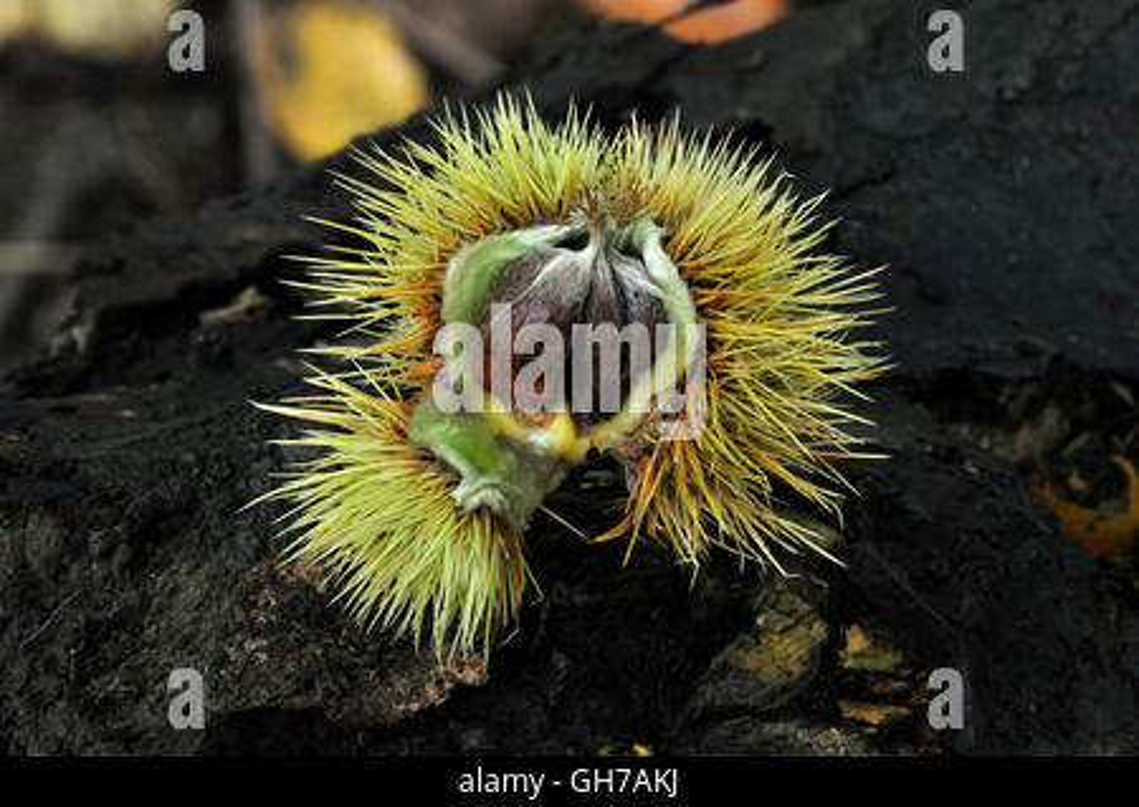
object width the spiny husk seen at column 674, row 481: 80 mm
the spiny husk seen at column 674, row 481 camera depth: 209 mm
